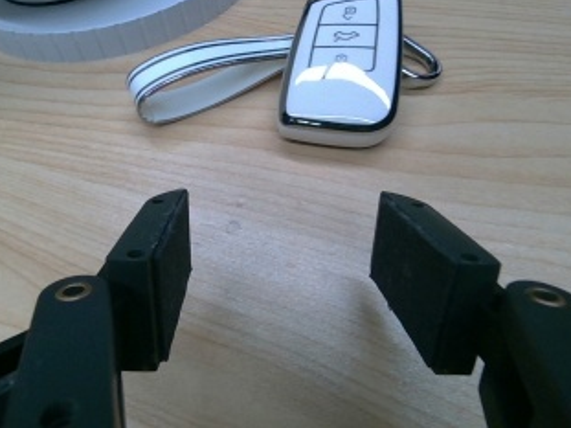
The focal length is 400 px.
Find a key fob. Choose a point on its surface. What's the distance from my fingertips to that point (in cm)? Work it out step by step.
Where the fingertips would meet: pixel (280, 230), depth ≈ 11.2 cm
Key fob: pixel (342, 72), depth ≈ 13.7 cm
Forward = object depth − fingertip depth = 13.7 − 11.2 = 2.5 cm
Right of the fingertips ≈ 2.3 cm
Down from the fingertips ≈ -5.3 cm
Straight-line distance = √(forward² + right² + down²) = √(2.5² + 2.3² + (-5.3)²) = 6.3 cm
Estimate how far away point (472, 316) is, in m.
0.070
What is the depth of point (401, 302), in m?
0.085
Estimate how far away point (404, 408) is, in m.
0.099
